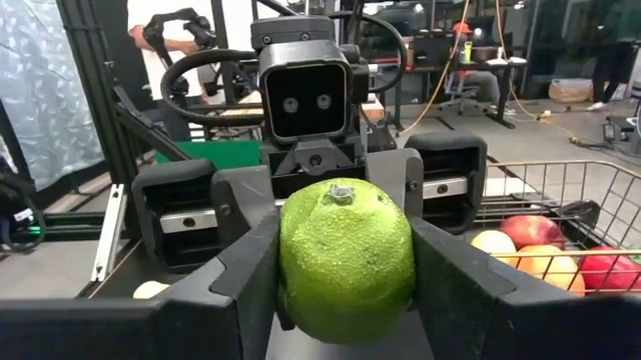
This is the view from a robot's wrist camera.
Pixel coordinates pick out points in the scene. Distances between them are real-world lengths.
**Question:** Checking: how far is pixel column 409, row 121 from pixel column 407, row 324? Use a full sentence.
**Answer:** In the real scene, pixel column 409, row 121 and pixel column 407, row 324 are separated by 3.88 m, point to point.

**Question:** Who's farther from the camera here, pixel column 407, row 324 or pixel column 59, row 185? Use a full sentence.
**Answer:** From the camera's viewpoint, the farther of pixel column 407, row 324 and pixel column 59, row 185 is pixel column 59, row 185.

**Question:** depth from camera for pixel column 409, row 121
Use a full sentence.
**Answer:** The range from the camera to pixel column 409, row 121 is 4.02 m.

